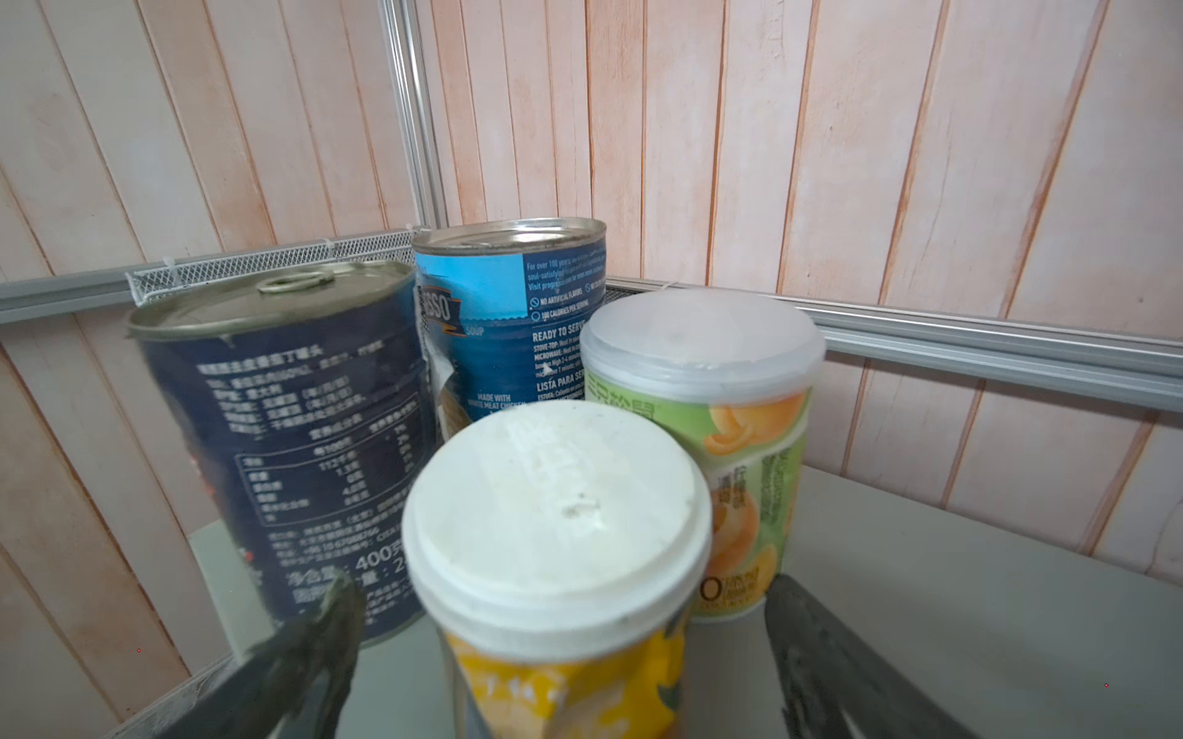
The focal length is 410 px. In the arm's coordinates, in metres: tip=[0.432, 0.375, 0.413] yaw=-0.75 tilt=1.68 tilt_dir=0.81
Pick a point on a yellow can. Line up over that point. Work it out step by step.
Yellow can: at (556, 531)
Where the gripper would land: (557, 597)
Error right in the image ≈ 0.001 m
Error up in the image ≈ -0.010 m, ignoring height (the point only appears above the landing spot because of the viewpoint)
Image right, in the arm's axes = (cos(yaw), sin(yaw)) = (cos(-0.75), sin(-0.75)) = (0.732, -0.682)
Image up, in the arm's axes = (-sin(yaw), cos(yaw)) = (0.682, 0.732)
Move = error right × image right + error up × image up = 0.001 × (0.732, -0.682) + (-0.010) × (0.682, 0.732) = (-0.006, -0.008) m
New position = tip + move = (0.432, 0.375) + (-0.006, -0.008) = (0.426, 0.367) m
Distance to move = √((-0.006)² + (-0.008)²) = 0.010 m
Lined up already (within 0.02 m)? 0.010 < 0.02, so yes
